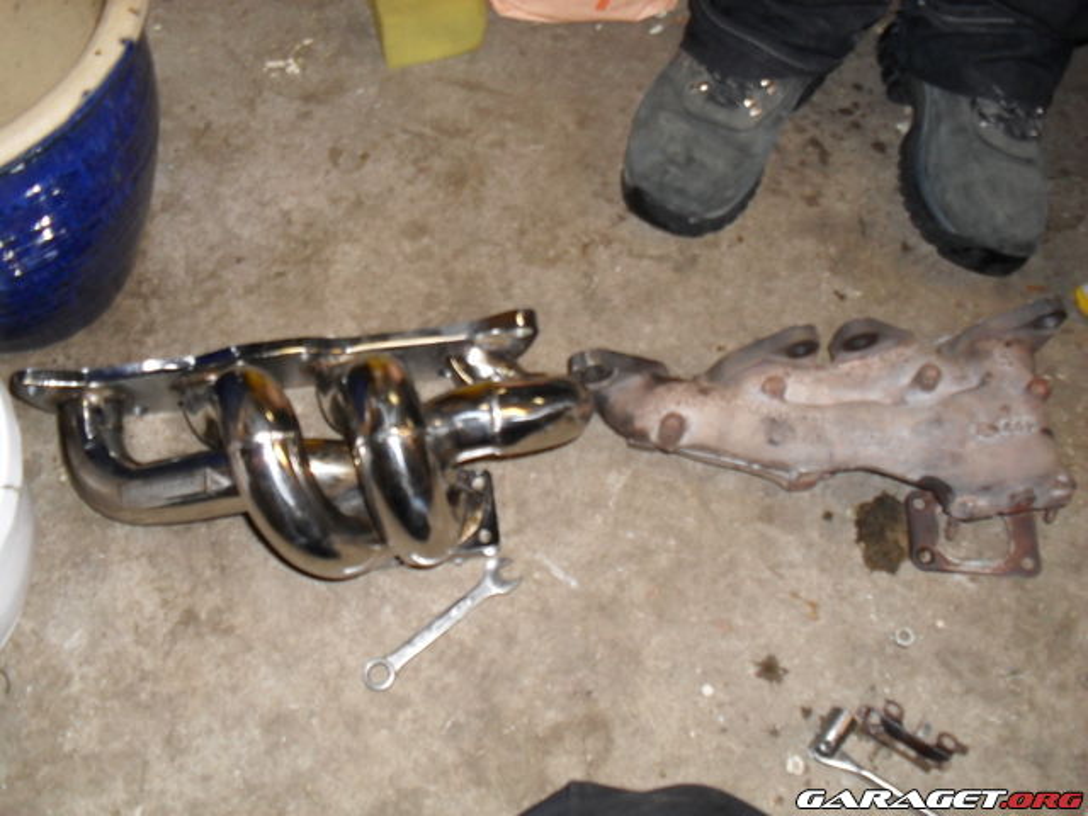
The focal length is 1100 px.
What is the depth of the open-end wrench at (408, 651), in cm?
88.7
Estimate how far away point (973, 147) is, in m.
0.984
